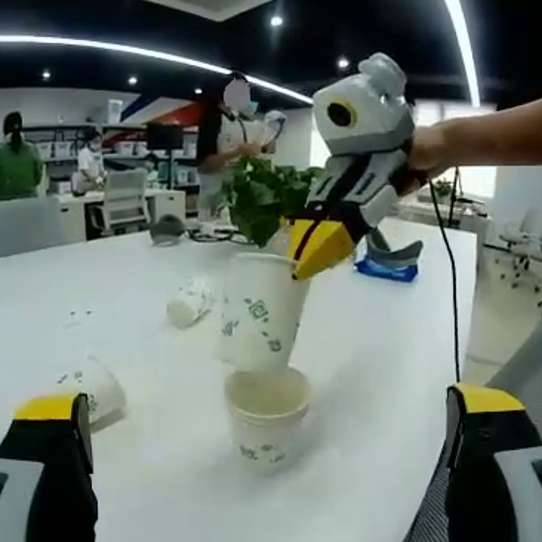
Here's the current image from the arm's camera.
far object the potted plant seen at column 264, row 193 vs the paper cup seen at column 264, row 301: The potted plant.
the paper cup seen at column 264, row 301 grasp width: 5.6 cm.
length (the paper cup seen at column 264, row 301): 8.4 cm.
